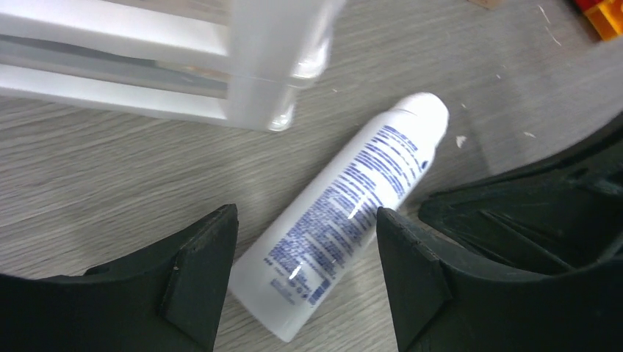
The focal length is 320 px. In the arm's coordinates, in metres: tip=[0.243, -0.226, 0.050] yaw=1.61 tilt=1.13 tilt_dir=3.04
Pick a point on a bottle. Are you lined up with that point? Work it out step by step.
Bottle: pixel (294, 263)
Going straight down, the gripper lands at: (306, 216)
Error right in the picture ≈ -0.007 m
Error up in the picture ≈ -0.022 m
Picture right, in the arm's axes = (cos(yaw), sin(yaw)) = (cos(1.61), sin(1.61)) = (-0.039, 0.999)
Picture up, in the arm's axes = (-sin(yaw), cos(yaw)) = (-0.999, -0.039)
Move = error right × picture right + error up × picture up = -0.007 × (-0.039, 0.999) + (-0.022) × (-0.999, -0.039) = (0.022, -0.006) m
New position = tip + move = (0.243, -0.226) + (0.022, -0.006) = (0.265, -0.232) m
Length of the move = √(0.022² + (-0.006)²) = 0.023 m
Lined up (within 0.02 m)? 0.023 ≥ 0.02, so no
